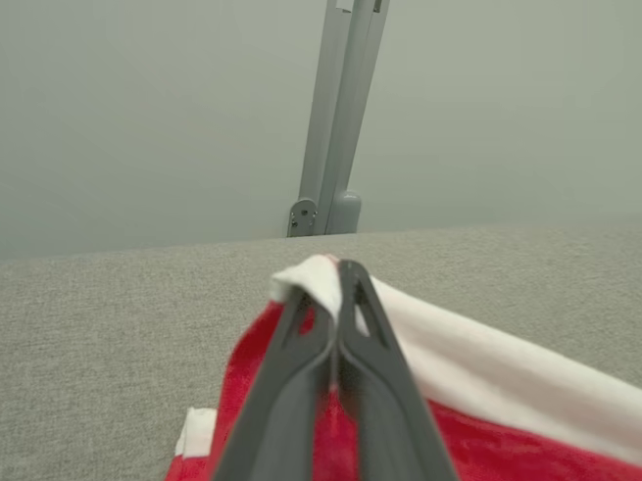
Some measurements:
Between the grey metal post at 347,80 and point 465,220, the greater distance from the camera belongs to point 465,220.
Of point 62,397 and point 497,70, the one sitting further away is point 497,70.
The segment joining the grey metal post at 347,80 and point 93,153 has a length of 29.2 centimetres.
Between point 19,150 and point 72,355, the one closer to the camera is point 72,355.
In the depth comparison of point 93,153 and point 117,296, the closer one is point 117,296.
